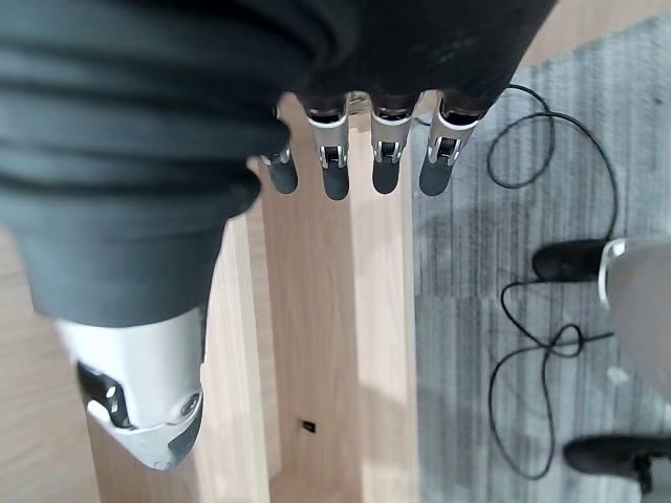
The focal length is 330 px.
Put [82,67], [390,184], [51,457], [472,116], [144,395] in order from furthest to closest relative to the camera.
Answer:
[51,457] > [390,184] > [472,116] > [144,395] > [82,67]

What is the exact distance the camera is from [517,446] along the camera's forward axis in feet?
2.067

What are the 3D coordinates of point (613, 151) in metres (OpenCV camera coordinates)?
(0.462, -0.182, 0.515)

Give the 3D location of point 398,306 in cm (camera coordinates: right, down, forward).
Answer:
(16.0, 7.9, 66.3)

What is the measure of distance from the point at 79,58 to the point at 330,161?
0.137 meters

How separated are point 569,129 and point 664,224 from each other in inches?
7.95

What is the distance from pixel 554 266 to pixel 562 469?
371mm

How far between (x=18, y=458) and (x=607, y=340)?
35.38 inches

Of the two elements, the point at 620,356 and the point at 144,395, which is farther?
the point at 620,356

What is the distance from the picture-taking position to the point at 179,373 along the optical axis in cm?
6.8

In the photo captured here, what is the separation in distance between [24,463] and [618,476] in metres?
0.903

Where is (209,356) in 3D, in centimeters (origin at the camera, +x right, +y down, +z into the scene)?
(-12.7, 10.3, 38.1)

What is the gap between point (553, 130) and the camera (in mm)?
555

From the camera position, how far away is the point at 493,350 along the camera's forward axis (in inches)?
25.14

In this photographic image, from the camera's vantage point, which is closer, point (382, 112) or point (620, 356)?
point (382, 112)

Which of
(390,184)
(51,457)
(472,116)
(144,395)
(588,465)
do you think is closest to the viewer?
(144,395)

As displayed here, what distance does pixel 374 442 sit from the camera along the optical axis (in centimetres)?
71.7

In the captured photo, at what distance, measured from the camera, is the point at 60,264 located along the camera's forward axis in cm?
4.8

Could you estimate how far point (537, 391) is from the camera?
60.4 centimetres

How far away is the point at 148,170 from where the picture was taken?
0.148ft

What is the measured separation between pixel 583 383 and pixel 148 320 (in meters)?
0.723

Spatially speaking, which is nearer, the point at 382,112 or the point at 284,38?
the point at 284,38

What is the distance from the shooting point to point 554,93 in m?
0.549
